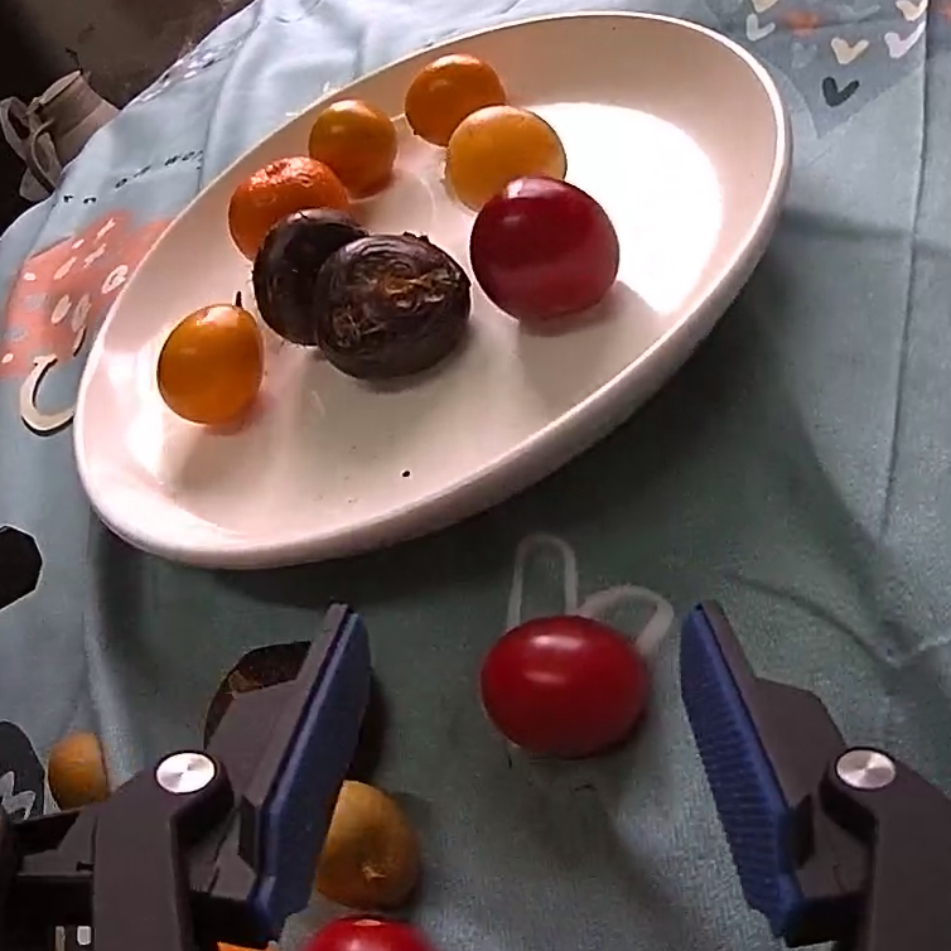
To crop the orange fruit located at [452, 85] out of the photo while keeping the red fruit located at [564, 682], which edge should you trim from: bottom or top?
Top
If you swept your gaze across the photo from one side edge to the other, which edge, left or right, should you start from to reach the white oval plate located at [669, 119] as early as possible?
Right
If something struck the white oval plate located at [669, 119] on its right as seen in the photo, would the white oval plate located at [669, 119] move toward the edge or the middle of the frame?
The middle
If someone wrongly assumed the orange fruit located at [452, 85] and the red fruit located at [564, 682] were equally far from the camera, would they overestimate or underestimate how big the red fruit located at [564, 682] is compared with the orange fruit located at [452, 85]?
Overestimate
